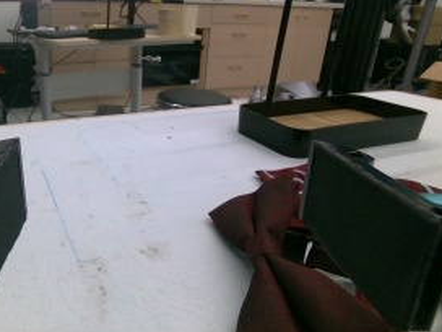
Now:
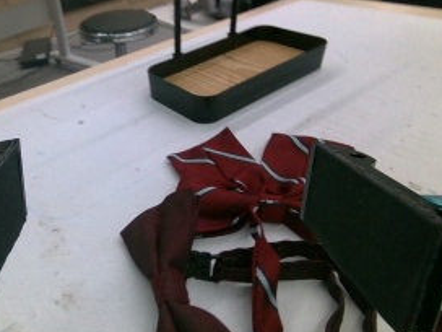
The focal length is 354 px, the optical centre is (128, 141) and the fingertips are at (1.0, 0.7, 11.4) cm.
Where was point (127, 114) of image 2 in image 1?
[214, 139]
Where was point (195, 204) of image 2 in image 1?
[296, 188]
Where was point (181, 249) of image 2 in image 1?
[280, 220]
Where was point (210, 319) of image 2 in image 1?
[313, 272]
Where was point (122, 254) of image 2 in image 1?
[209, 231]
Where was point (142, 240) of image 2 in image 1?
[234, 213]
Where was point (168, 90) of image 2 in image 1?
[258, 123]
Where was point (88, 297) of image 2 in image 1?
[174, 254]
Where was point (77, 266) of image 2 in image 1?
[163, 230]
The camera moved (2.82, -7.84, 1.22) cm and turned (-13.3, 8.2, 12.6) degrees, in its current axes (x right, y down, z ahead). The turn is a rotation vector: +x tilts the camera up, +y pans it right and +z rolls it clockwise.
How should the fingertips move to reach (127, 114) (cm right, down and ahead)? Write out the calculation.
Match in image 1: (214, 139)
Lens distortion: small
With the camera's turn undone = (214, 139) rotated by (13.3, -8.2, -12.6) degrees = (152, 43)
Parallax in y = 43 − 114 = -71 px
Pixels from centre = 43 − 141 = -98 px
Depth = (focal length × move down − pixels from centre × move ahead) ÷ parallax = (354 × (-7.84) − (-98) × 1.22) ÷ (-71) = (-2775.36 − (-119.56)) ÷ (-71) = -2655.8 ÷ (-71) = 37.4 cm
Right of the camera = (x − centre x) × depth ÷ focal length = (127 − 128) × 37.4 ÷ 354 = -0.1 cm
Down from the camera = (y − centre y) × depth ÷ focal length = (114 − 141) × 37.4 ÷ 354 = -2.9 cm
Offset = (right, down, depth) − fingertips = (-0.1, -2.9, 37.4) − (1.0, 0.7, 11.4) = (-1.1, -3.6, 26.0) cm
If I closed now, would that point be between the fingertips? no
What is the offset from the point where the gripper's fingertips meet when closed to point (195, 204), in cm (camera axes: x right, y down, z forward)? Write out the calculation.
Match in image 1: (296, 188)
Lens distortion: small
With the camera's turn undone = (296, 188) rotated by (13.3, -8.2, -12.6) degrees = (236, 75)
Parallax in y = 75 − 204 = -129 px
Pixels from centre = 75 − 141 = -66 px
Depth = (focal length × move down − pixels from centre × move ahead) ÷ parallax = (354 × (-7.84) − (-66) × 1.22) ÷ (-129) = (-2775.36 − (-80.52)) ÷ (-129) = -2694.84 ÷ (-129) = 20.9 cm
Right of the camera = (x − centre x) × depth ÷ focal length = (195 − 128) × 20.9 ÷ 354 = 4.0 cm
Down from the camera = (y − centre y) × depth ÷ focal length = (204 − 141) × 20.9 ÷ 354 = 3.7 cm
Offset = (right, down, depth) − fingertips = (4.0, 3.7, 20.9) − (1.0, 0.7, 11.4) = (3.0, 3.0, 9.5) cm
If I closed now, would that point be between the fingertips? no
